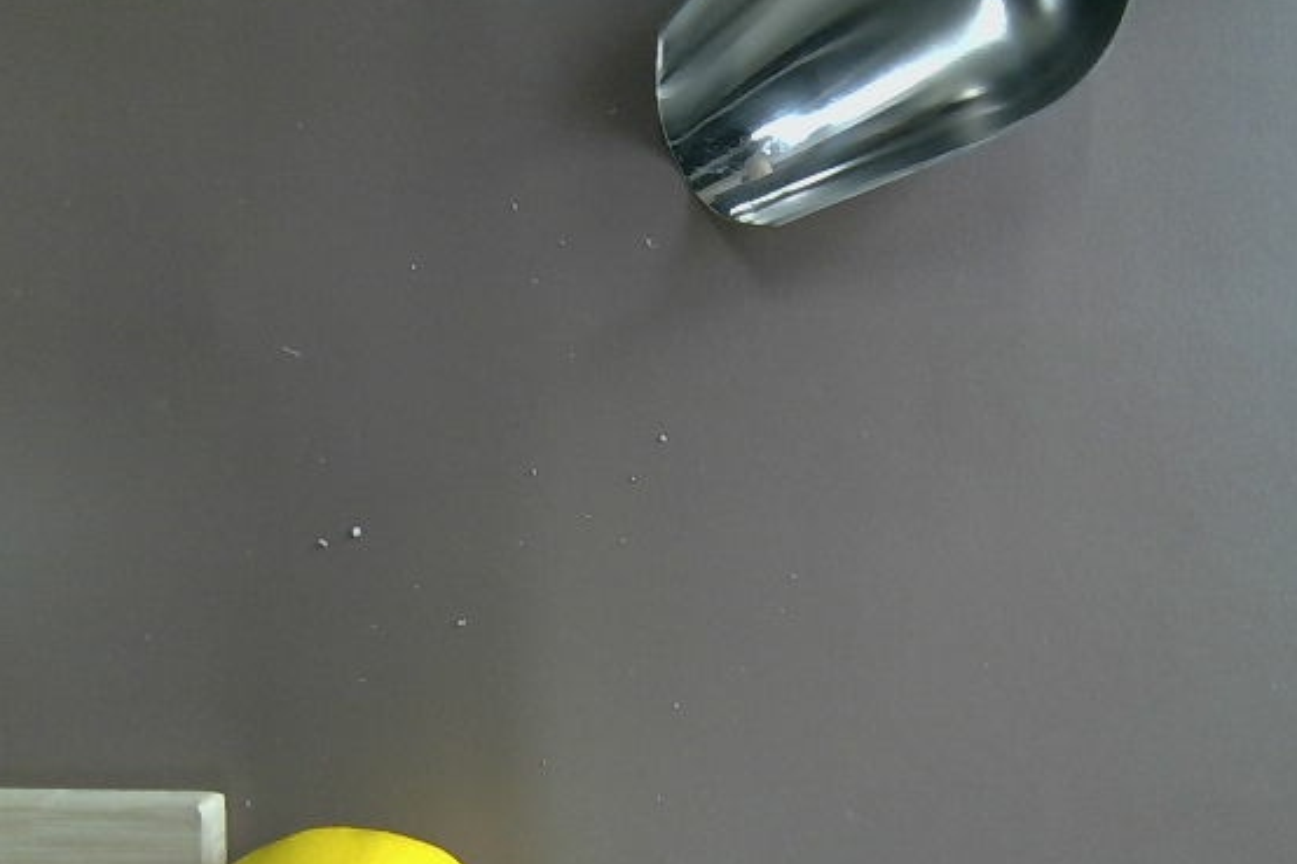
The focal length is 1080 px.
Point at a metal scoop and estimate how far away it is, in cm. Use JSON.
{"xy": [808, 85], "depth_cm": 32.8}
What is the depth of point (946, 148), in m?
0.322
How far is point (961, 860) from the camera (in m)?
0.362
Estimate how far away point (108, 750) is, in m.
0.349
